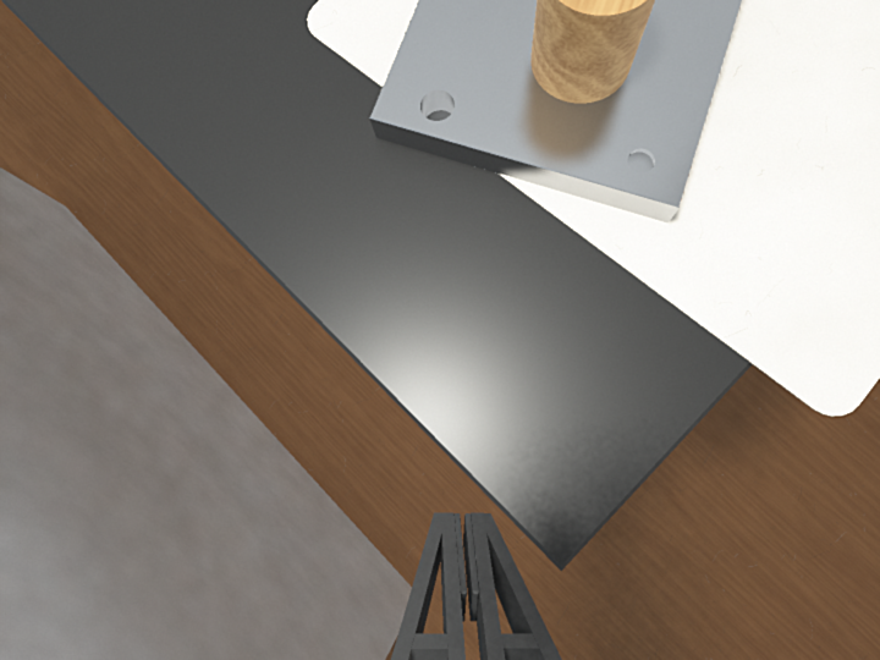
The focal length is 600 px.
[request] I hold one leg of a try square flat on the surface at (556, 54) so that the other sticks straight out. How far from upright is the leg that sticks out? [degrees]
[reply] 90
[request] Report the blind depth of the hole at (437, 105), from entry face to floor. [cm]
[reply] 1.8
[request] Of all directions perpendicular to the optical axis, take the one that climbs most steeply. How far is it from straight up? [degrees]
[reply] 77
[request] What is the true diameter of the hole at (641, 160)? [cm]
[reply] 1.2
